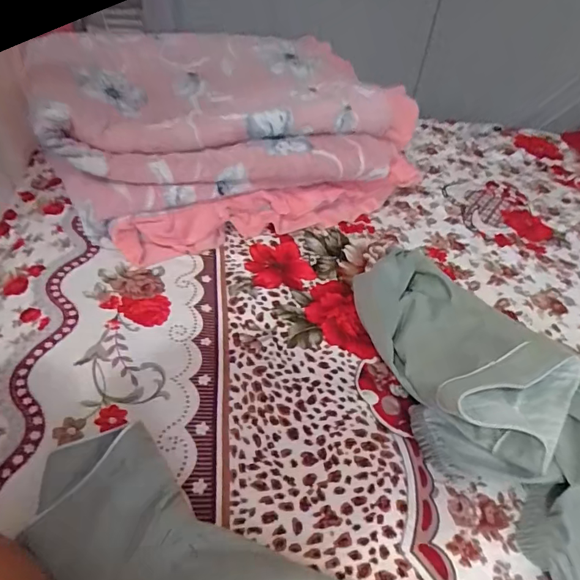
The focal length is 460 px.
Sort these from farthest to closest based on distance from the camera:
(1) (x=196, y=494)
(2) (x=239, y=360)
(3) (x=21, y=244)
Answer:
(3) (x=21, y=244)
(2) (x=239, y=360)
(1) (x=196, y=494)

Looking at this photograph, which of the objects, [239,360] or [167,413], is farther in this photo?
[239,360]

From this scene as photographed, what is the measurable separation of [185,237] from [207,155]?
0.098 m

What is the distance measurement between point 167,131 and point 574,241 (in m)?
0.579

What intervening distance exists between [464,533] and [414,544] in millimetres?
41

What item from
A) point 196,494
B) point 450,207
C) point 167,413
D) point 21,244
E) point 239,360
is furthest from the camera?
point 450,207

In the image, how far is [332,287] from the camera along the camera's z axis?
0.539 meters

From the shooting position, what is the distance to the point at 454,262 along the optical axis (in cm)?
60.0

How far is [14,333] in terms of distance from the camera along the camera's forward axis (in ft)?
1.381

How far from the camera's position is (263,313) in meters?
0.487

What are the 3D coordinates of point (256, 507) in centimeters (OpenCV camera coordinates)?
(-2.5, 15.8, 33.6)

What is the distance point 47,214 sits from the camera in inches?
21.66

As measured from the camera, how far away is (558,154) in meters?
0.897

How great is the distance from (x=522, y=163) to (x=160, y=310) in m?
0.721

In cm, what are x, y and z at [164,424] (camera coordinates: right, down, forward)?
(-10.1, 10.8, 37.4)

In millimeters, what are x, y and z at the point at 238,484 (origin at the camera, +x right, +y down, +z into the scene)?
(-39, 146, 348)

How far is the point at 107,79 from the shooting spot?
54.7cm

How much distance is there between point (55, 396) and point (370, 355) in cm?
28.7

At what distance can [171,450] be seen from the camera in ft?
1.181

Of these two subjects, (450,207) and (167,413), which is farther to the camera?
(450,207)

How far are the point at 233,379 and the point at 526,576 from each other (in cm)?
26.5

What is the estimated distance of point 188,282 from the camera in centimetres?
50.7

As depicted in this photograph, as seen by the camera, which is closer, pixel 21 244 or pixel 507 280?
pixel 21 244
